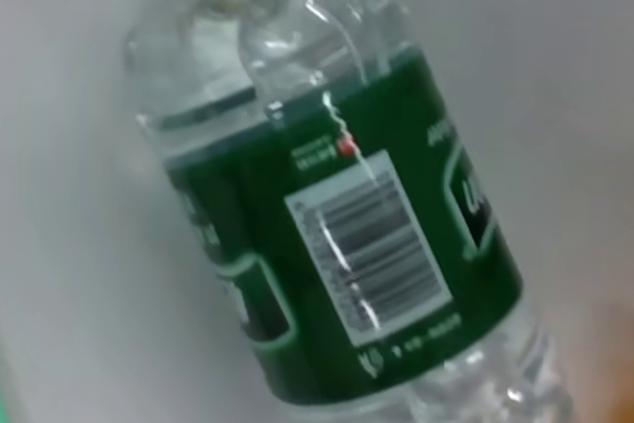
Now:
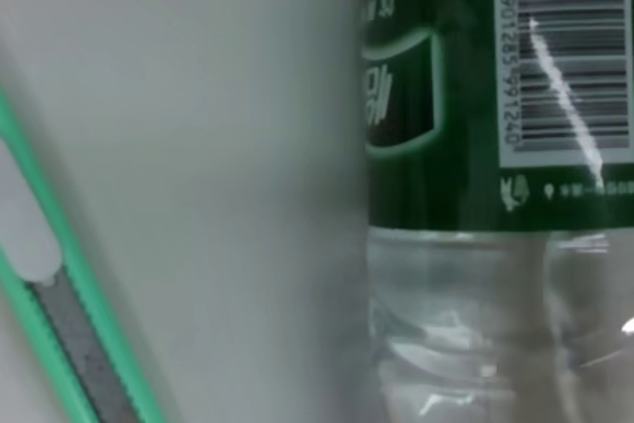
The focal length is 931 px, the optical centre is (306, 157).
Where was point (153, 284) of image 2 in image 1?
[5, 270]
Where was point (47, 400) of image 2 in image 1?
out of view
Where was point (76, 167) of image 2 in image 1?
out of view
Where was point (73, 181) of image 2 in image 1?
out of view
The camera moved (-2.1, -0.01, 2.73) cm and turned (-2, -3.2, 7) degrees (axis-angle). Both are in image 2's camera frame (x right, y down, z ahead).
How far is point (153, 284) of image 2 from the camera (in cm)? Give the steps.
In image 1: (5, 270)
Lens distortion: small
Without the rotation = (5, 270) rotated by (2, 3.2, -7) degrees = (76, 268)
Shift in x = 76 − 153 = -77 px
Pixels from centre = 76 − 306 = -230 px
Depth = (focal length × move right − pixels from centre × move ahead) ÷ shift = (931 × (-2.1) − (-230) × 2.73) ÷ (-77) = (-1955.1 − (-627.9)) ÷ (-77) = -1327.2 ÷ (-77) = 17.2 cm
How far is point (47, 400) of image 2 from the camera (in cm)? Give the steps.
In image 1: out of view, so can't triangulate
Depth ≈ 17.5 cm
